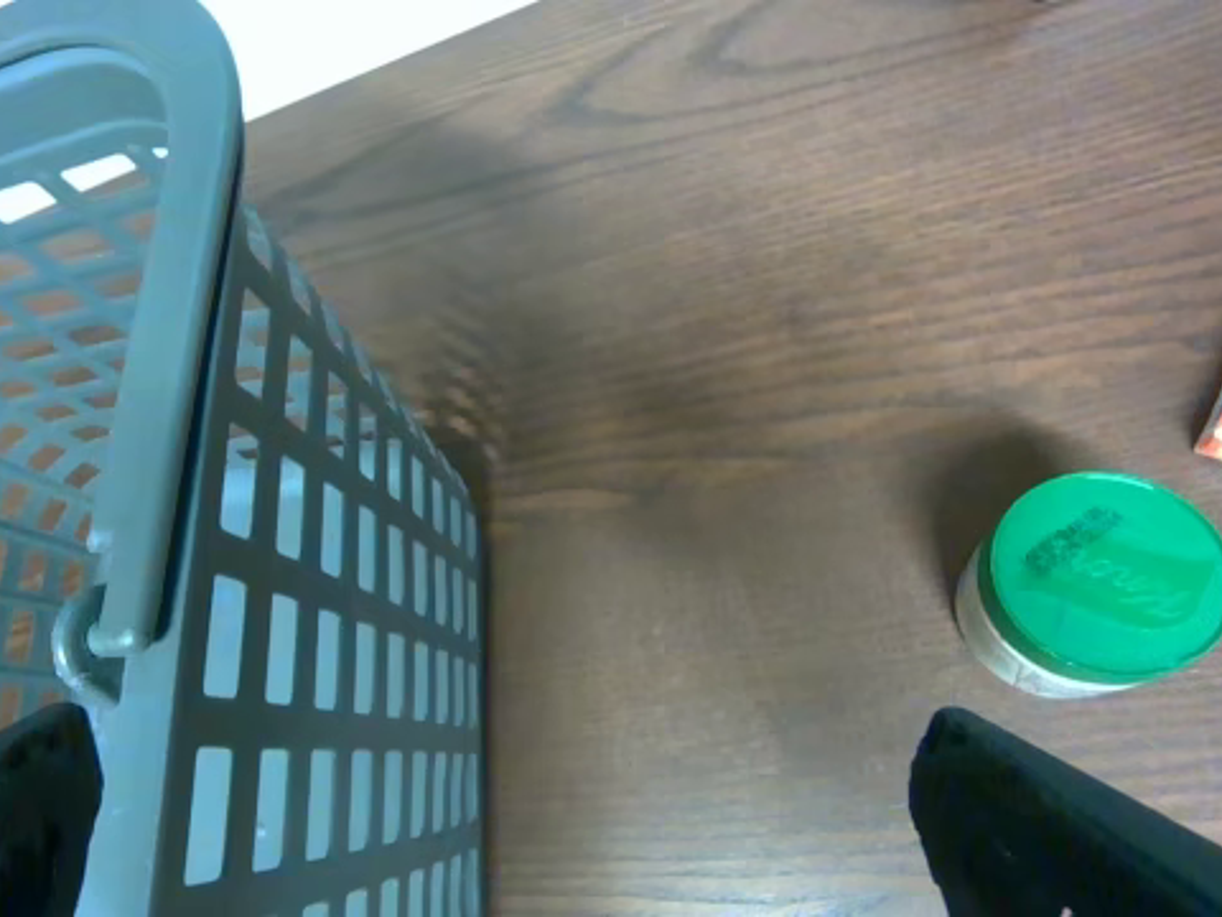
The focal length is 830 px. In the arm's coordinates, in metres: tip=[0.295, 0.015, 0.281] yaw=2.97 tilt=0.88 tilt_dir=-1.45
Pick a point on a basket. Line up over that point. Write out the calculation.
Basket: at (75, 482)
Where the gripper would land: (727, 779)
Error right in the image ≈ -0.319 m
Error up in the image ≈ 0.145 m
Image right, in the arm's axes = (cos(yaw), sin(yaw)) = (cos(2.97), sin(2.97)) = (-0.985, 0.171)
Image up, in the arm's axes = (-sin(yaw), cos(yaw)) = (-0.171, -0.985)
Move = error right · image right + error up · image up = -0.319 · (-0.985, 0.171) + 0.145 · (-0.171, -0.985) = (0.289, -0.197) m
New position = tip + move = (0.295, 0.015) + (0.289, -0.197) = (0.584, -0.182) m
Length of the move = √(0.289² + (-0.197)²) = 0.350 m
Lined up to begin with (within 0.02 m)? 0.350 ≥ 0.02, so no
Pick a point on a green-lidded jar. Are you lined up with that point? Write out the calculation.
Green-lidded jar: at (1098, 584)
Where the gripper would land: (727, 779)
Error right in the image ≈ 0.125 m
Error up in the image ≈ 0.056 m
Image right, in the arm's axes = (cos(yaw), sin(yaw)) = (cos(2.97), sin(2.97)) = (-0.985, 0.171)
Image up, in the arm's axes = (-sin(yaw), cos(yaw)) = (-0.171, -0.985)
Move = error right · image right + error up · image up = 0.125 · (-0.985, 0.171) + 0.056 · (-0.171, -0.985) = (-0.133, -0.034) m
New position = tip + move = (0.295, 0.015) + (-0.133, -0.034) = (0.162, -0.019) m
Length of the move = √((-0.133)² + (-0.034)²) = 0.137 m
Lined up (within 0.02 m)? 0.137 ≥ 0.02, so no
